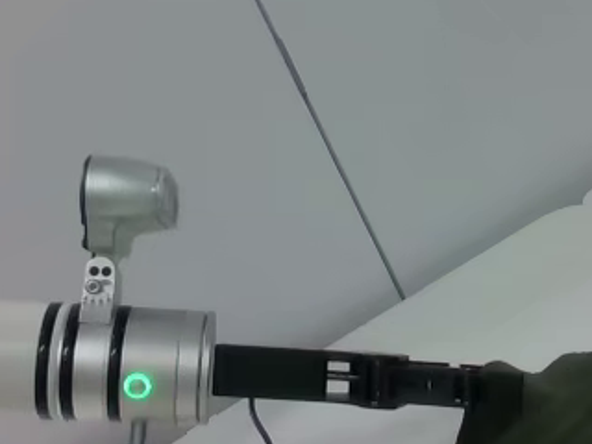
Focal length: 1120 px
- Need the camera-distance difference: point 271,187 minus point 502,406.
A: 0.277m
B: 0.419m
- A: 0.277m
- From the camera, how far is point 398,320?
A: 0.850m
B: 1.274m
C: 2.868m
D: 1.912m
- A: 0.850m
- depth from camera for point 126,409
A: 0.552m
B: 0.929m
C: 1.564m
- A: 0.552m
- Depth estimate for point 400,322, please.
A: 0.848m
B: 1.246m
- A: 0.848m
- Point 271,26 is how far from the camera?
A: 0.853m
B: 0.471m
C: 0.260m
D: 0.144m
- A: 0.853m
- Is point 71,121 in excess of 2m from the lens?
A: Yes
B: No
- B: No
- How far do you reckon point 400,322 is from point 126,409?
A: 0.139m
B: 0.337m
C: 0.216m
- B: 0.337m
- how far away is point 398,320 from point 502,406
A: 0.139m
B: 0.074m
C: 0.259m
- C: 0.259m
